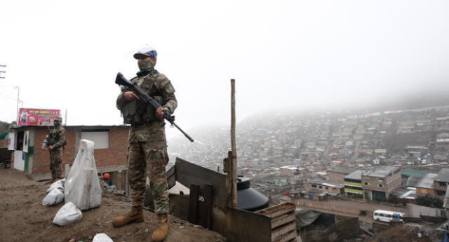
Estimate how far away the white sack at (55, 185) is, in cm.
432.2
